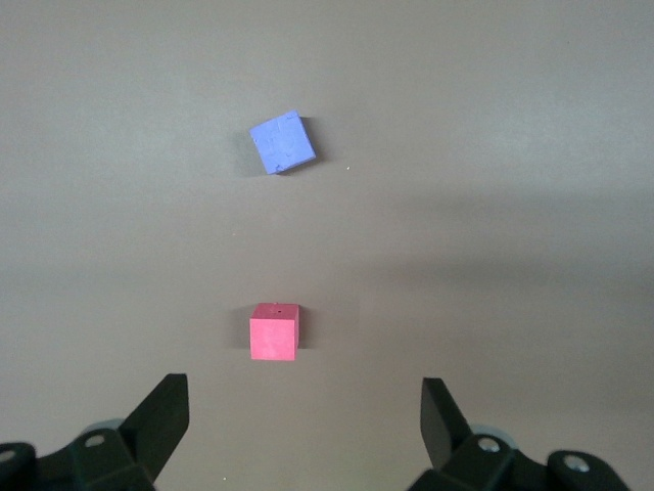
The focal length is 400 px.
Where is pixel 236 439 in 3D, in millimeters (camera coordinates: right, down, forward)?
(-149, 300, 625)

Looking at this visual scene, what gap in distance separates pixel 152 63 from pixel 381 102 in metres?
0.303

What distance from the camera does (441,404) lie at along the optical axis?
0.419ft

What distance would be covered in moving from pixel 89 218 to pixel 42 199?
0.068 metres

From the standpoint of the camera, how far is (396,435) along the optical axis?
620mm

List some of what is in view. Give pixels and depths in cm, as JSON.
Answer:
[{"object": "purple-blue cube", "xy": [283, 141], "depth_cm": 47.5}, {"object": "red-pink cube", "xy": [274, 331], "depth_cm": 52.3}]

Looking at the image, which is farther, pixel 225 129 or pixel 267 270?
pixel 267 270

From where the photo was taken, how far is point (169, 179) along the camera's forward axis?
542 mm

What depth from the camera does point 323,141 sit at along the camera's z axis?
1.740 ft

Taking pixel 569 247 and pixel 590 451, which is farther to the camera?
pixel 590 451

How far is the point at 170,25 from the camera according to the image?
0.503m

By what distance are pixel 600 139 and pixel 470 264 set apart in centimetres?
23.7

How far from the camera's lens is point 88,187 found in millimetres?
545

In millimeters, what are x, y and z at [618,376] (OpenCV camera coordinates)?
(438, 193, 596)

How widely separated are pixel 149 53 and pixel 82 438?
1.753 feet

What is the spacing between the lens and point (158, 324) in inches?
23.06

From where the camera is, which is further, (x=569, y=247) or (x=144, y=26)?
(x=569, y=247)

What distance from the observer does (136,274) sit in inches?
22.44
